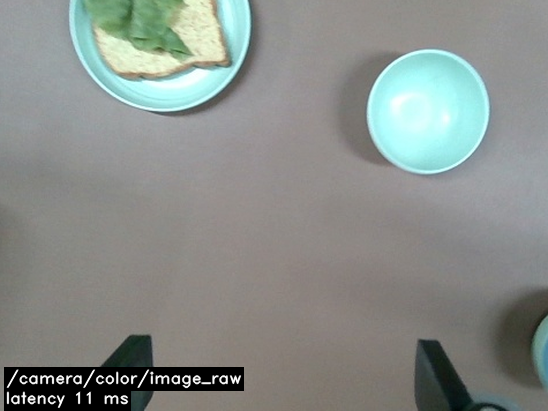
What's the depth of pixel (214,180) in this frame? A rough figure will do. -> roughly 0.55 m
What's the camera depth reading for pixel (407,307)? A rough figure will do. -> roughly 0.56 m
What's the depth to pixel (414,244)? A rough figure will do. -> roughly 0.55 m
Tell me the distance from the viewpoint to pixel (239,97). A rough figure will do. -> roughly 0.54 m
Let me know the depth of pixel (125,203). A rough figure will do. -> roughly 0.56 m
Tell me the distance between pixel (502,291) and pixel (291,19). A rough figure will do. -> roughly 0.43 m
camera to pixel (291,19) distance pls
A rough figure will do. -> roughly 0.52 m
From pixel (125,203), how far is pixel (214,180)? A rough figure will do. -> roughly 0.11 m
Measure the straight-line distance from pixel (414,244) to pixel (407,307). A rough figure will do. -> roughly 0.08 m
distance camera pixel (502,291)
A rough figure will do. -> roughly 0.55 m
